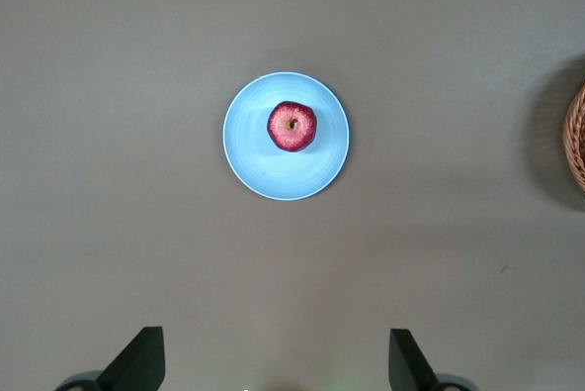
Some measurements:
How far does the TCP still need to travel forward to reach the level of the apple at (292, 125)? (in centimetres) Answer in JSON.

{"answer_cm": 39.6}

